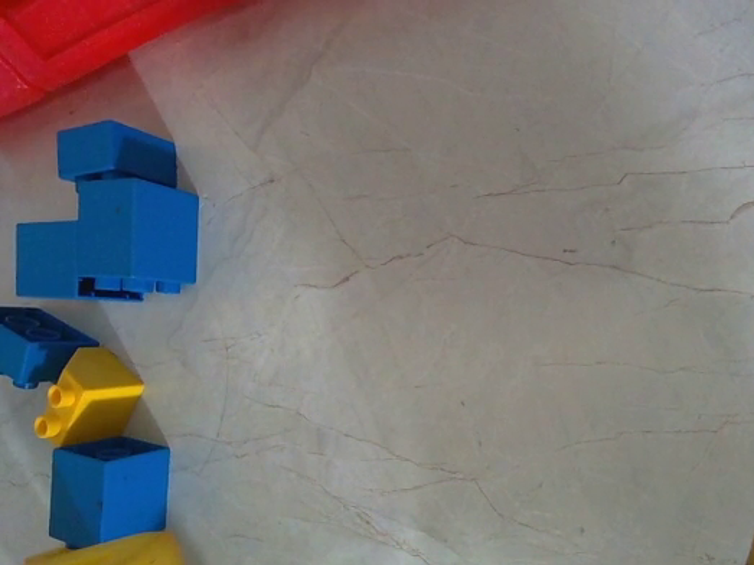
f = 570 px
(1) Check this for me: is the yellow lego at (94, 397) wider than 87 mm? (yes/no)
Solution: no
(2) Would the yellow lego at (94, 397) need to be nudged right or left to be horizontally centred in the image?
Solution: right
